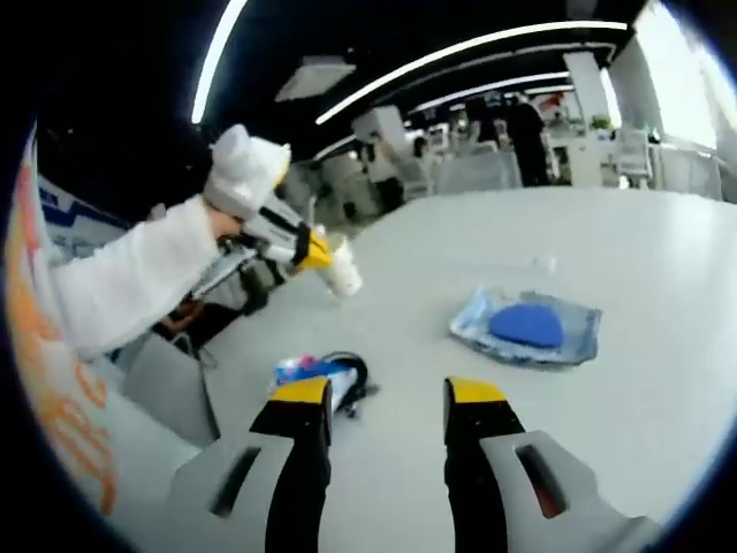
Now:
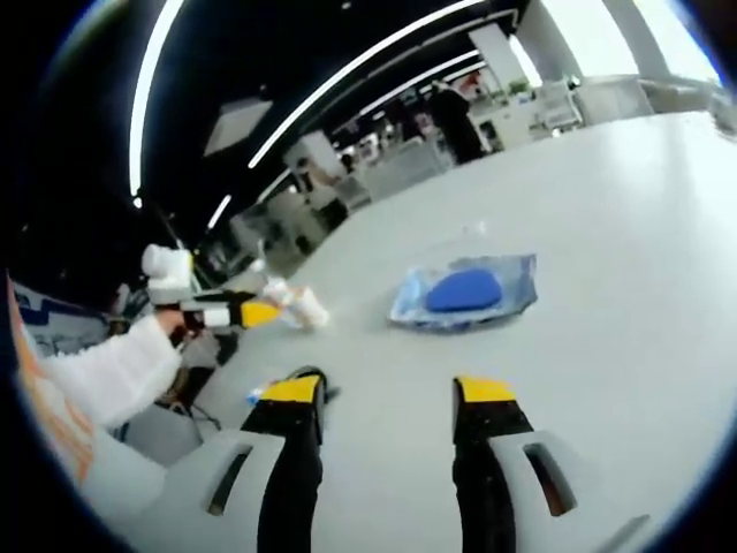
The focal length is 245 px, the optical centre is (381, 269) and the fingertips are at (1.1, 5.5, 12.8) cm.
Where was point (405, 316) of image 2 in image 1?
[466, 332]
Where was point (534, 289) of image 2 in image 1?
[596, 346]
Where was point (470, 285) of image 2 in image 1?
[534, 321]
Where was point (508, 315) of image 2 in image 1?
[566, 363]
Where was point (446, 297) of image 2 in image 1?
[509, 326]
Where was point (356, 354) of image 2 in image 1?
[405, 355]
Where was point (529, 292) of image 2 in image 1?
[590, 347]
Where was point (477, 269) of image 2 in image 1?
[542, 306]
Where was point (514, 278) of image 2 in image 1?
[578, 328]
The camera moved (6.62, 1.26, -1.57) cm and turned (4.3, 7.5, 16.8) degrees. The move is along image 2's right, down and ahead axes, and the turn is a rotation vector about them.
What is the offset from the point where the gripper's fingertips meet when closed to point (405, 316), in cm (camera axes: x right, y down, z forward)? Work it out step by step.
Same point in image 1: (466, 332)
Lens distortion: too large to triangulate
Depth ≈ 34.4 cm
Right of the camera = (x - centre x) · depth / focal length = (405 - 381) · 34.4 / 245 = 3.4 cm
Down from the camera = (y - centre y) · depth / focal length = (316 - 269) · 34.4 / 245 = 6.6 cm
Offset = (right, down, depth) - fingertips = (3.4, 6.6, 34.4) - (1.1, 5.5, 12.8) = (2.3, 1.1, 21.6) cm
Between the fingers? no
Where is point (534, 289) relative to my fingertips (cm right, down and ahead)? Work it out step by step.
Same point in image 1: (596, 346)
Lens distortion: too large to triangulate
Depth ≈ 21.8 cm
Right of the camera ≈ 16.0 cm
Down from the camera ≈ 2.0 cm
Offset = (right, down, depth) - fingertips = (16.0, 2.0, 21.8) - (1.1, 5.5, 12.8) = (14.9, -3.5, 9.0) cm
Between the fingers? no
